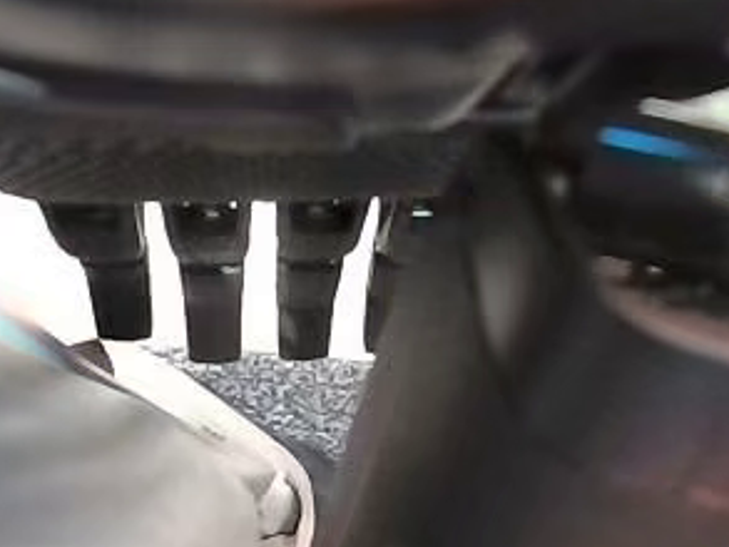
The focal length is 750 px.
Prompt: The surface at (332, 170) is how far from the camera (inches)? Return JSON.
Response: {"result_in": 3.1}

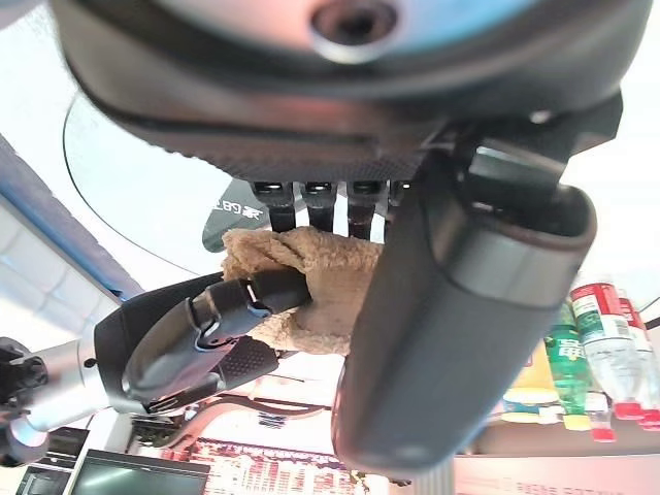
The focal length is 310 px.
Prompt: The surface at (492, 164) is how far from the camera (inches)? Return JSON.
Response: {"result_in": 2.1}

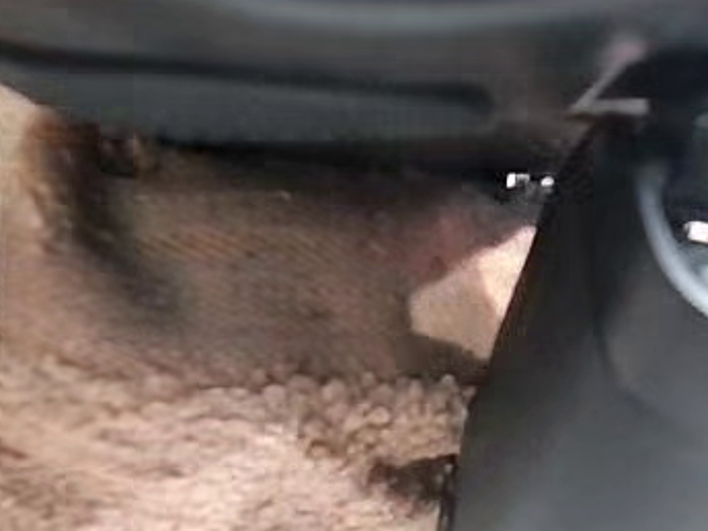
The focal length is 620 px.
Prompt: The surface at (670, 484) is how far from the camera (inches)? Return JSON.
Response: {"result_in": 2.3}

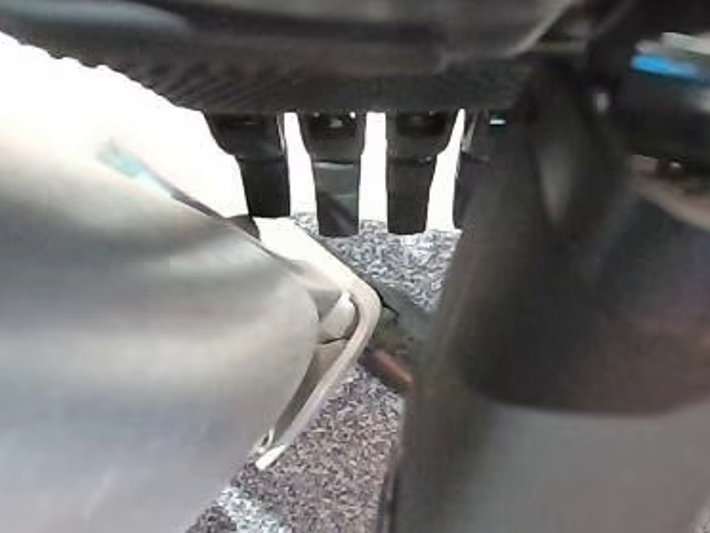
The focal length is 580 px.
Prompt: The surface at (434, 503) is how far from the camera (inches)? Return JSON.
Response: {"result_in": 3.4}

